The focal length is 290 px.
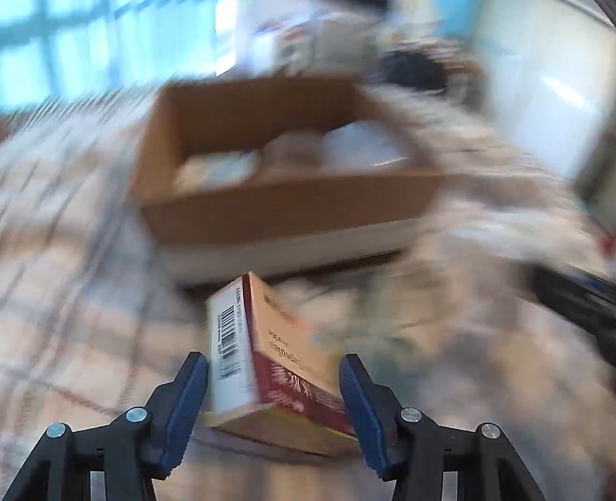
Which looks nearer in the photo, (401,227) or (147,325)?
(147,325)

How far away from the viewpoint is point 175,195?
137mm

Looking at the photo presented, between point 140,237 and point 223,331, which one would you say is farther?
point 140,237

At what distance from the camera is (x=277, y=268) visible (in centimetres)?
21.2

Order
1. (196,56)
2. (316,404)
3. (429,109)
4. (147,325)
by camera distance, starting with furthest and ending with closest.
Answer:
1. (196,56)
2. (429,109)
3. (147,325)
4. (316,404)

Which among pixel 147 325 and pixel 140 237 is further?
pixel 140 237

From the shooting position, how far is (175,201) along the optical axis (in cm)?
13.9

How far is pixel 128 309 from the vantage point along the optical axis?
6.70 inches

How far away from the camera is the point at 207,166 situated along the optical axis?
27.9 centimetres

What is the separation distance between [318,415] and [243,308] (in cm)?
5.4

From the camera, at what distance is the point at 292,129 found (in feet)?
1.06

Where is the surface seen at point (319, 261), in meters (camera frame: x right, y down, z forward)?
(0.009, 0.008, 0.223)

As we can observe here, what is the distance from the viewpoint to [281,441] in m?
0.10

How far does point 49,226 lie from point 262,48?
1.93 metres

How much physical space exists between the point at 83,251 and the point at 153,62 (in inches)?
91.93

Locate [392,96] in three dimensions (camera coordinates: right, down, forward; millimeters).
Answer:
(199, -355, 575)

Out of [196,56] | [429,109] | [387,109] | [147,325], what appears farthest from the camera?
[196,56]

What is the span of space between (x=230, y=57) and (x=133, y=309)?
2.33 metres

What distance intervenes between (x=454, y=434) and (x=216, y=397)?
0.08 m

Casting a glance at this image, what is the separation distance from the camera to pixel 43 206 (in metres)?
0.18

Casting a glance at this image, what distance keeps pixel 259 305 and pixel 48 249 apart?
19.2cm

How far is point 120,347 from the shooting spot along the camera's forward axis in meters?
0.14

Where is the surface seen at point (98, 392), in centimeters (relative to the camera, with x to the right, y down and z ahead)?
(-10.5, 6.9, 10.4)
